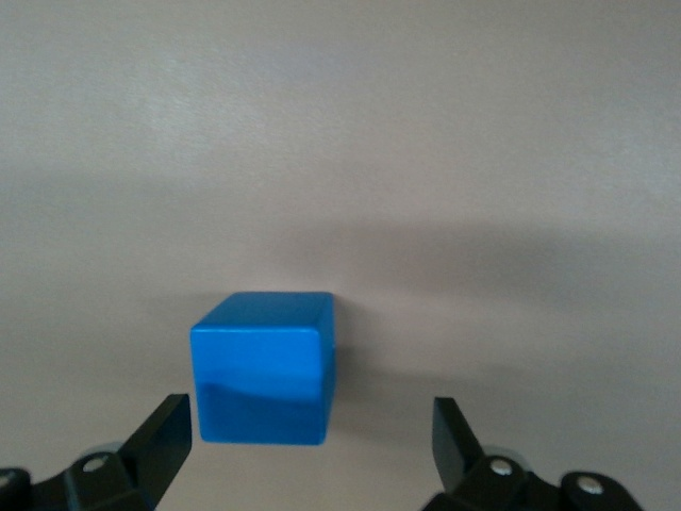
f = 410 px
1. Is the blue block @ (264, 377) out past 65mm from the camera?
yes
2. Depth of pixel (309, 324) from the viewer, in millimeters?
151mm from the camera.
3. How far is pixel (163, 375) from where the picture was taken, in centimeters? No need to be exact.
21cm from the camera.
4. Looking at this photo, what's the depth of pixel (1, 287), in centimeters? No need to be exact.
Its depth is about 20cm.
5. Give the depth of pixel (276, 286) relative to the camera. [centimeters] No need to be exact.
I'd say 20cm.
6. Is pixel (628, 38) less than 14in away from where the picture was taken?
yes
